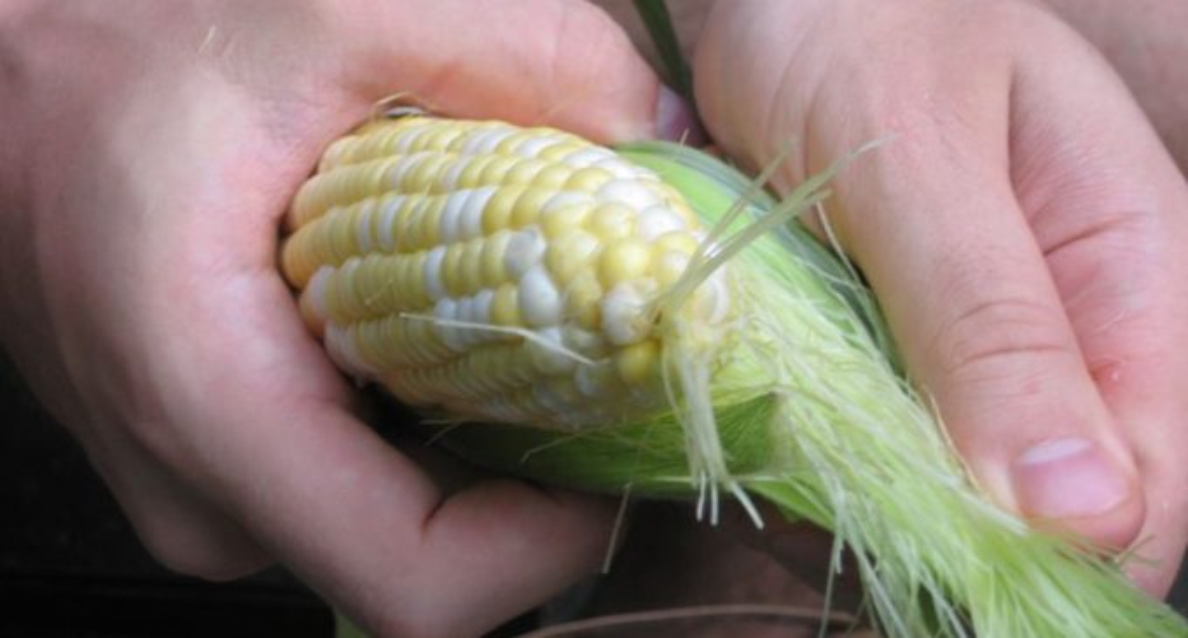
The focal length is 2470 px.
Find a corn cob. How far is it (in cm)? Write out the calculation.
Position in the image: (493, 270)
Opposite edges: (290, 224), (727, 315)
Size in the image = sqrt((727 - 290)^2 + (315 - 224)^2) = 446 px
Physical size: about 7.5 cm
Distance from the camera = focal length * physical size / size in the image = 2470 * 7.5 / 446 = 41.5 cm
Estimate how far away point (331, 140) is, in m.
0.490
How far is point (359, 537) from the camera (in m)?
0.460
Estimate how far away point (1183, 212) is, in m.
0.478
